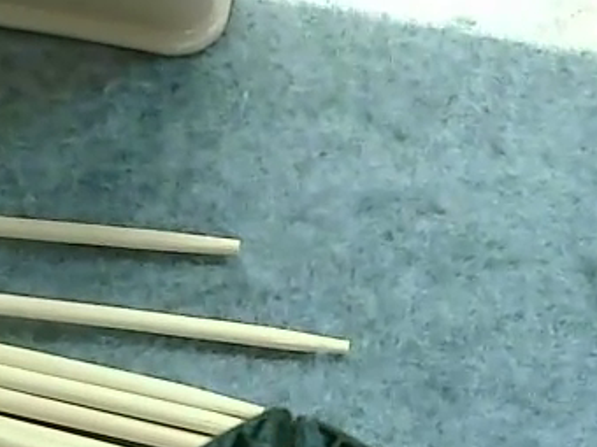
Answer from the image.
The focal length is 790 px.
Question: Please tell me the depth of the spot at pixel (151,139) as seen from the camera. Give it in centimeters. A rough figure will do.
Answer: Maybe 25 centimeters.

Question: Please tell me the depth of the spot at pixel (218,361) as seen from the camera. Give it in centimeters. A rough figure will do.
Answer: Maybe 21 centimeters.

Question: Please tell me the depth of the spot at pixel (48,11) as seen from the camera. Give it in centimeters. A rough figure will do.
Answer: Maybe 26 centimeters.

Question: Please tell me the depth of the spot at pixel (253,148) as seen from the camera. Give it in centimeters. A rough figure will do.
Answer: Maybe 25 centimeters.

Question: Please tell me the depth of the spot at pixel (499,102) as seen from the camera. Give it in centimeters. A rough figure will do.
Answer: Maybe 27 centimeters.

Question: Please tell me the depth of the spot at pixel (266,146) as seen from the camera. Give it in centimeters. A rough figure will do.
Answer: Maybe 25 centimeters.

